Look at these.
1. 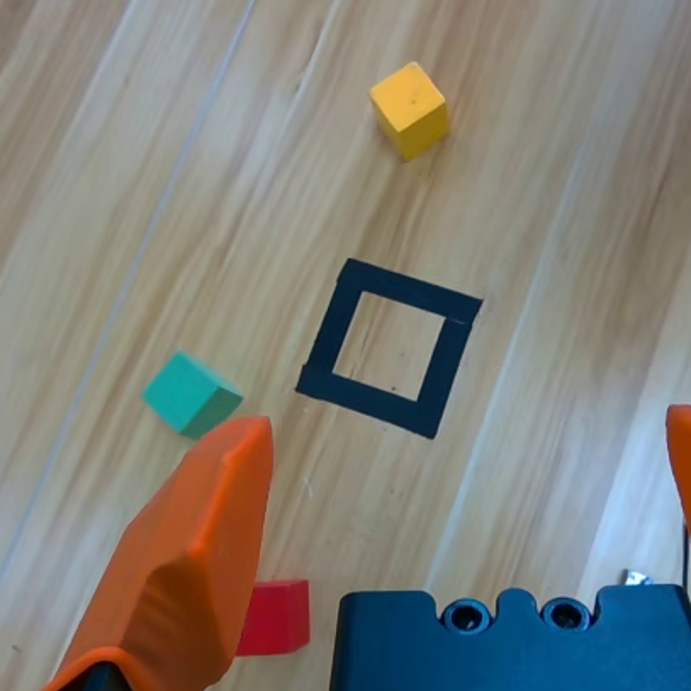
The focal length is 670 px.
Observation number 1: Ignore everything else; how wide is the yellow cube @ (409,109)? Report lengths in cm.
4.7 centimetres.

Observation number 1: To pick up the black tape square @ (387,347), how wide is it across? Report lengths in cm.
10.0 centimetres.

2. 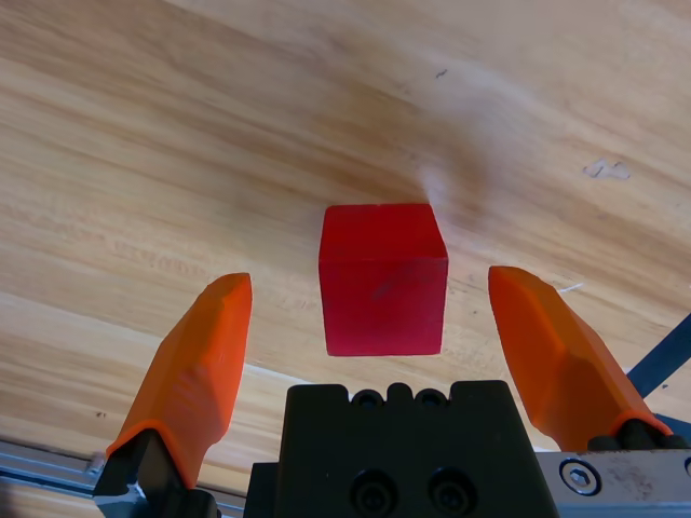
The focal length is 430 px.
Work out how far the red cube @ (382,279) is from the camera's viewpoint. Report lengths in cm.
13.1 centimetres.

